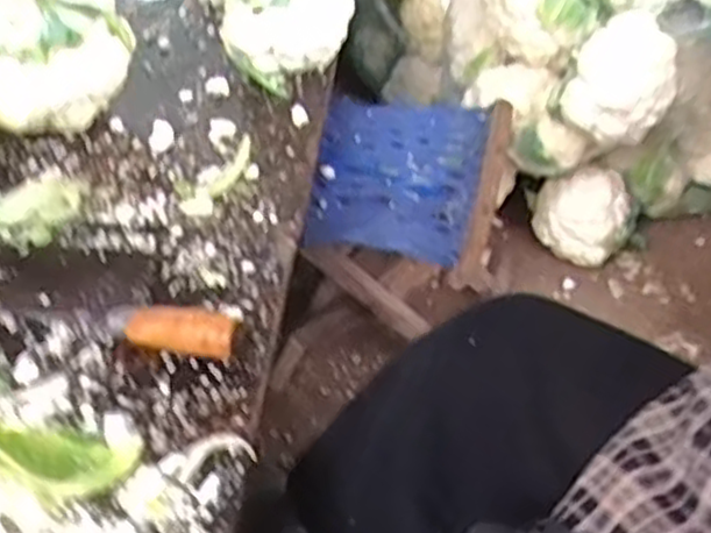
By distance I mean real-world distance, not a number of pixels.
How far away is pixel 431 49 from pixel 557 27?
1.369 feet

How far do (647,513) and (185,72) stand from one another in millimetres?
823

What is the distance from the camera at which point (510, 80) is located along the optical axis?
1.22 meters

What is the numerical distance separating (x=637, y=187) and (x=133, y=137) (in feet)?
2.61

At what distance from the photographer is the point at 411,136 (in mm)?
1095

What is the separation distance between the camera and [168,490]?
0.56 meters

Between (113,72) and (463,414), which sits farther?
(113,72)

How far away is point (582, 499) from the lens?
1.238 ft

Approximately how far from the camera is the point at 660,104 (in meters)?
1.08

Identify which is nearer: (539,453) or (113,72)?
(539,453)

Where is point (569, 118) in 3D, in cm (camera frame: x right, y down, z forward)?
(28.2, -19.5, 110.6)

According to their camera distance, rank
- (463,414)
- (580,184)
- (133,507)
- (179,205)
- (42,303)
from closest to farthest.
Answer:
(463,414), (133,507), (42,303), (179,205), (580,184)

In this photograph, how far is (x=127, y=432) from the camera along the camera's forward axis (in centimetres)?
59.2

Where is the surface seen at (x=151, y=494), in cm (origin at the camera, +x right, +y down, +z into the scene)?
(-13.0, 14.6, 55.5)

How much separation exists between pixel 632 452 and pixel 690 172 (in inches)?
40.32

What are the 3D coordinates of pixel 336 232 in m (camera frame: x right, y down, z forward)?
(-0.021, -0.038, 0.952)

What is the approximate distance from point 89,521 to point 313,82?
2.064ft

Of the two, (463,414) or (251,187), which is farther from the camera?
(251,187)

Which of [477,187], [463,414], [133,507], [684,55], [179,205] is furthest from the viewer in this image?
[684,55]

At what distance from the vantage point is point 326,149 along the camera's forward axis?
3.457 feet

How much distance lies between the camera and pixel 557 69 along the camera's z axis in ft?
3.91

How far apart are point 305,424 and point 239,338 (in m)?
0.45

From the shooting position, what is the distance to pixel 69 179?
0.85 metres
